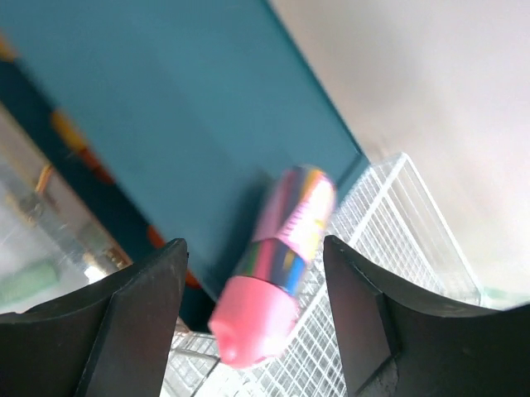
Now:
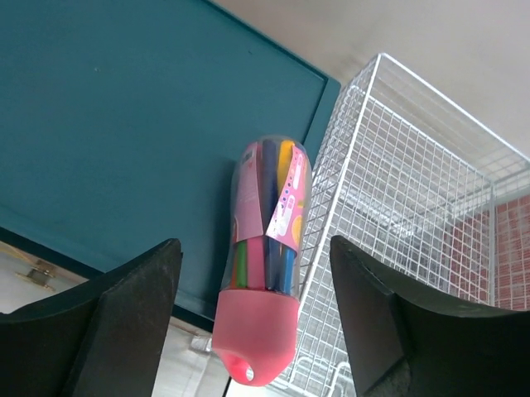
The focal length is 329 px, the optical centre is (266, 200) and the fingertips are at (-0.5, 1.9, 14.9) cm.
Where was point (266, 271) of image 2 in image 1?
[273, 268]
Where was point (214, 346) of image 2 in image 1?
[213, 320]
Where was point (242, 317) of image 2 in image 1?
[243, 300]
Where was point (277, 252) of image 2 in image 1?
[288, 257]
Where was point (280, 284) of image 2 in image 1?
[283, 282]
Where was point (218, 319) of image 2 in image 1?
[221, 299]
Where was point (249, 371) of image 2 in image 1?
[233, 352]
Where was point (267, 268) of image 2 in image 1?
[275, 266]
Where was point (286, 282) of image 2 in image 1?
[289, 284]
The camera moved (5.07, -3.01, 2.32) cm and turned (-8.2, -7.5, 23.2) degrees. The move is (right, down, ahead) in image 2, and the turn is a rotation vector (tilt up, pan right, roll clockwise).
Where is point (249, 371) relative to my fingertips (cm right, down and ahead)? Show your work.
Match in image 1: (233, 352)
Lens distortion: small
Without the rotation = (233, 352) rotated by (8.2, 7.5, -23.2) degrees = (326, 292)
Disparity in y = 292 - 371 = -79 px
Pixels from centre = 292 - 200 = 92 px
Depth = (focal length · move down - pixels from centre · move ahead) / disparity = (329 · (-3.01) - 92 · 2.32) / (-79) = (-990.29 - 213.44) / (-79) = -1203.73 / (-79) = 15.2 cm
Right of the camera = (x - centre x) · depth / focal length = (249 - 266) · 15.2 / 329 = -0.8 cm
Down from the camera = (y - centre y) · depth / focal length = (371 - 200) · 15.2 / 329 = 7.9 cm
From the fingertips = (right, down, depth) - fingertips = (-0.8, 7.9, 15.2) - (-0.5, 1.9, 14.9) = (-0.3, 6.0, 0.3) cm
Would the fingertips close on that exact spot? no
